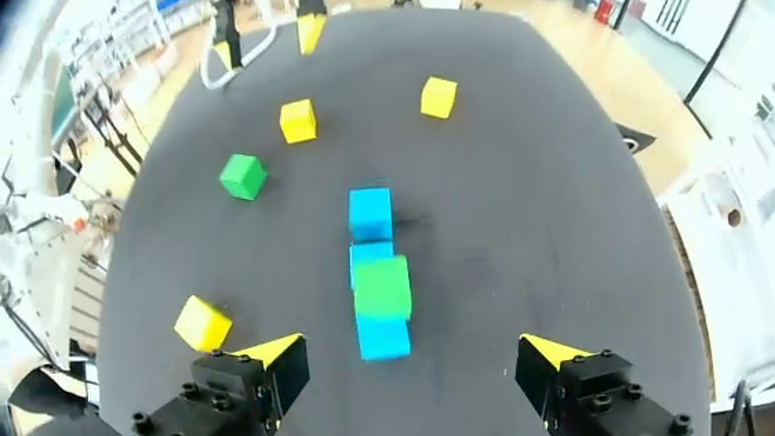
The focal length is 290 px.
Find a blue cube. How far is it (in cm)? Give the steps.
Location: (373, 202)
Edge pixels: (349, 214), (390, 214)
Apparent size = 390 - 349 = 41 px
Physical size ≈ 3.0 cm
Distance from the camera = focal length × physical size / apparent size = 290 × 3.0 / 41 = 21.2 cm
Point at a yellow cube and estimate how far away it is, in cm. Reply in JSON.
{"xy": [200, 323], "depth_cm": 15.9}
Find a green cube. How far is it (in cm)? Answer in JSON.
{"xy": [243, 177], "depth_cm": 21.9}
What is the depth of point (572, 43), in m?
2.037
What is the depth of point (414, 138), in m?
0.281
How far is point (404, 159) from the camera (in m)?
0.269
